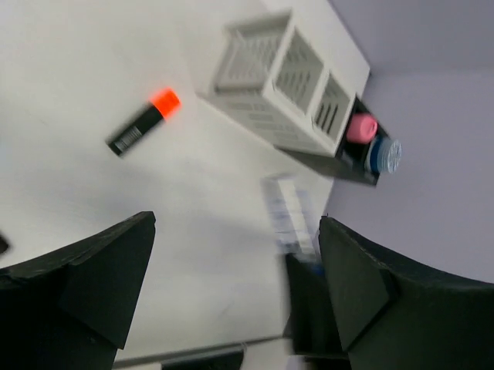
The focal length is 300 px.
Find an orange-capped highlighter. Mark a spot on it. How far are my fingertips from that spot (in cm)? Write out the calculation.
Where the fingertips would meet: pixel (234, 221), depth ≈ 14.9 cm
Orange-capped highlighter: pixel (162, 105), depth ≈ 37.5 cm
Forward = object depth − fingertip depth = 37.5 − 14.9 = 22.6 cm
Right of the fingertips ≈ -9.9 cm
Down from the fingertips ≈ -11.8 cm
Total distance = √(forward² + right² + down²) = √(22.6² + (-9.9)² + (-11.8)²) = 27.3 cm
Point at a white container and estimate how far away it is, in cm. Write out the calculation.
Position in the image: (296, 90)
Opposite edges: (222, 57), (352, 103)
Size in pixels = √((352 − 222)² + (103 − 57)²) = 138 px
True size ≈ 20.8 cm
Distance = focal length × true size / size in pixels = 300 × 20.8 / 138 = 45.2 cm
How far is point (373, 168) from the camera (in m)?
0.554
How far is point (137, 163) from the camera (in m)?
0.384
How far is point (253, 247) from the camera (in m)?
0.578
